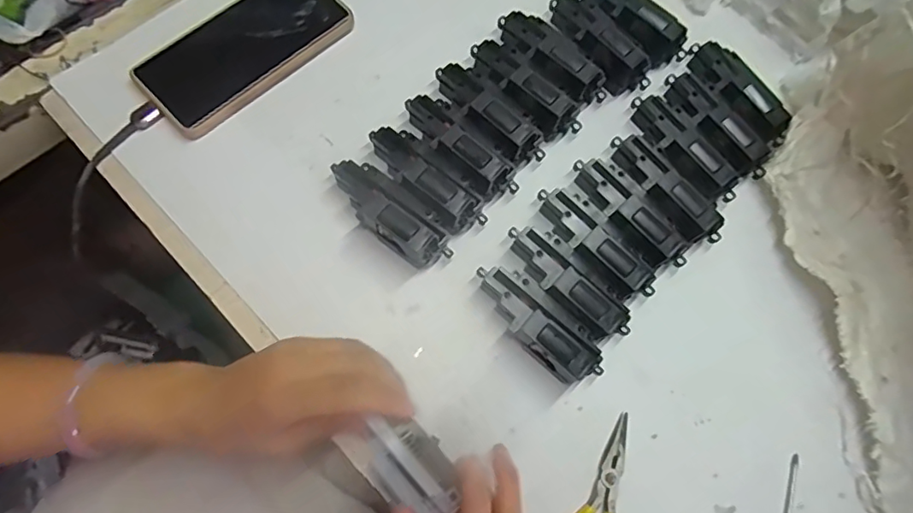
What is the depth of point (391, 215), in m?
0.346
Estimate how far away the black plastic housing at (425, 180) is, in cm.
37.2
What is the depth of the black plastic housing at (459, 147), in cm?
38.1
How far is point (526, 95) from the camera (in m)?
0.386
